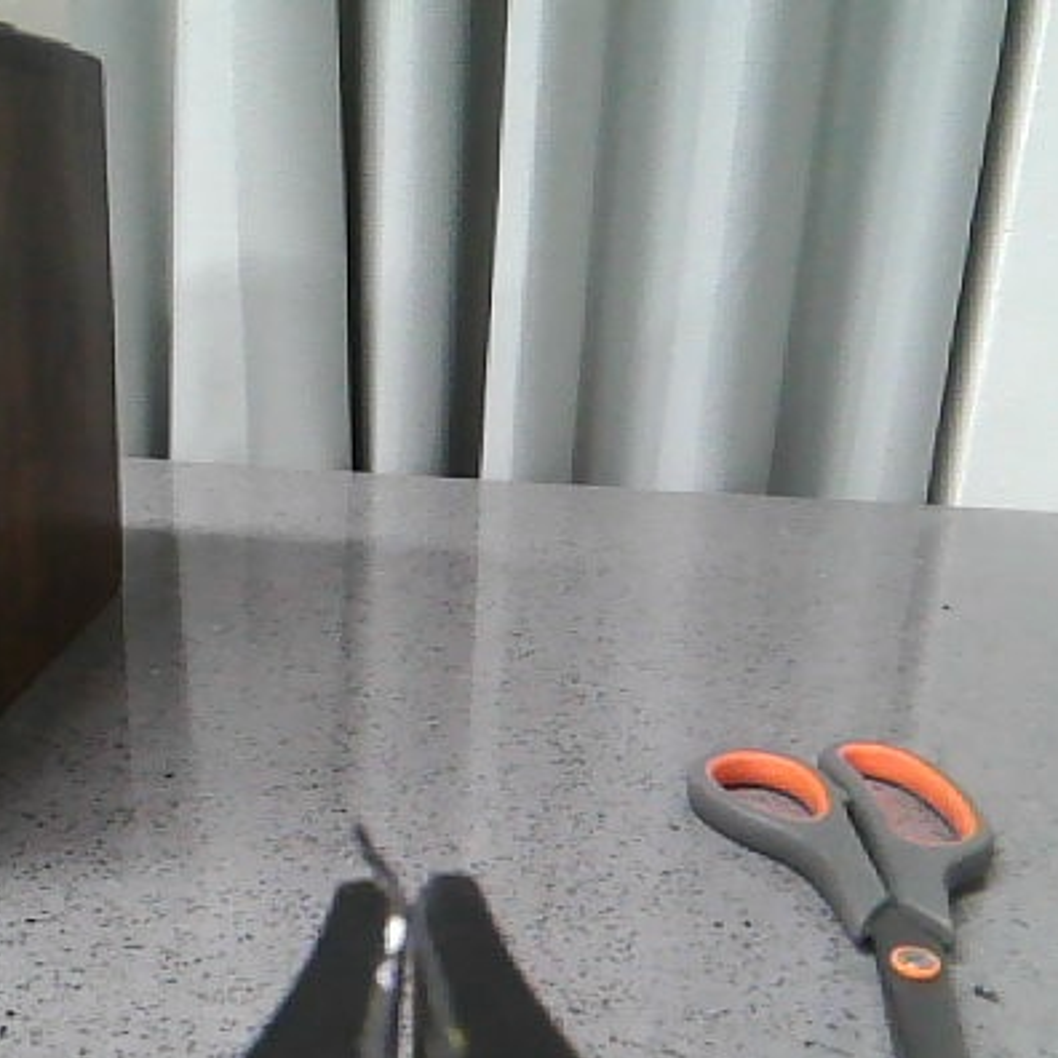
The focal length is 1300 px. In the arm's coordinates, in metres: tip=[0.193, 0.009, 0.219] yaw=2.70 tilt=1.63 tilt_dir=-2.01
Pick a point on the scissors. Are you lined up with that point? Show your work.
Scissors: at (891, 880)
Going straight down, the gripper lands: below the picture
Error right in the picture ≈ 0.117 m
Error up in the picture ≈ 0.189 m
Picture right, in the arm's axes = (cos(yaw), sin(yaw)) = (cos(2.70), sin(2.70)) = (-0.904, 0.427)
Picture up, in the arm's axes = (-sin(yaw), cos(yaw)) = (-0.427, -0.904)
Move = error right · picture right + error up · picture up = 0.117 · (-0.904, 0.427) + 0.189 · (-0.427, -0.904) = (-0.186, -0.121) m
Target = tip + move = (0.193, 0.009) + (-0.186, -0.121) = (0.007, -0.112) m
Distance to move = √((-0.186)² + (-0.121)²) = 0.222 m
Lined up (within 0.02 m)? 0.222 ≥ 0.02, so no
